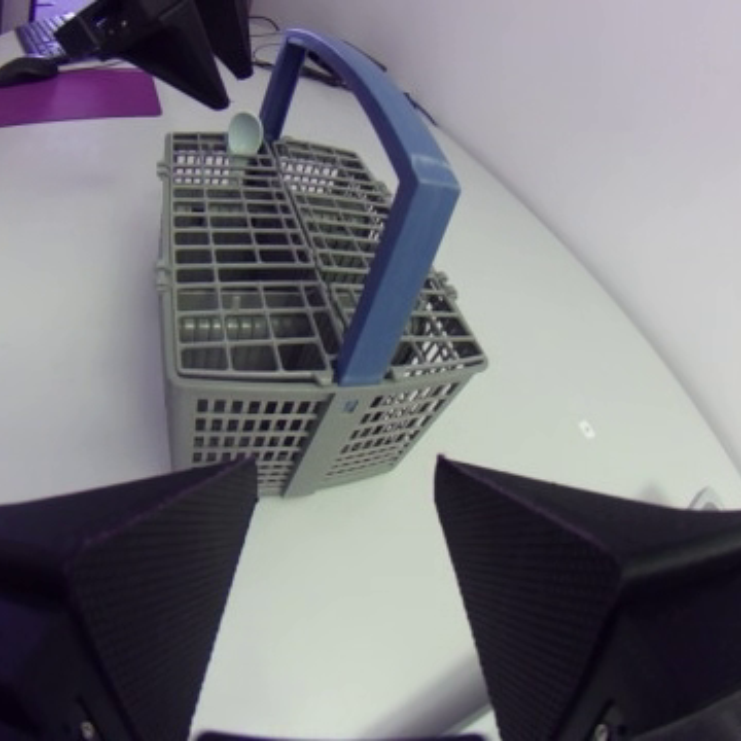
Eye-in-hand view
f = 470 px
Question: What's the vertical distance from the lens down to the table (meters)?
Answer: 0.258

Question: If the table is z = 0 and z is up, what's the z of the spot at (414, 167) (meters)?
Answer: 0.207

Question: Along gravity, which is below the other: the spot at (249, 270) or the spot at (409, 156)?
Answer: spot at (249, 270)

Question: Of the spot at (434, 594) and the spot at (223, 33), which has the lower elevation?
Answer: spot at (434, 594)

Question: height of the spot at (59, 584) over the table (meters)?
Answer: 0.200

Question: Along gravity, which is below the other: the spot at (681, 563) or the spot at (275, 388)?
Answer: spot at (275, 388)

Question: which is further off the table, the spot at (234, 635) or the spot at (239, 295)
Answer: spot at (239, 295)

